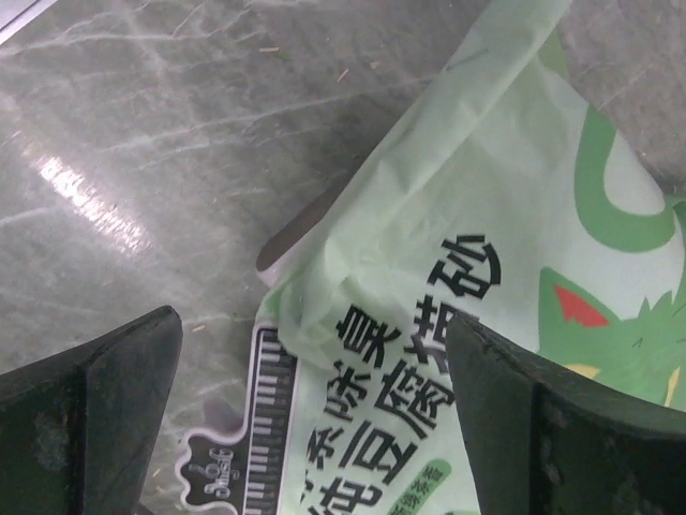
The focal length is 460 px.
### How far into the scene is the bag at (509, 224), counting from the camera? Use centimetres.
16.6 cm.

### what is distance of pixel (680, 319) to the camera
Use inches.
7.4 in.

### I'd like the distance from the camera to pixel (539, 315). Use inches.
7.0 in.

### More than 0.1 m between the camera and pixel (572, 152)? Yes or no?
Yes.

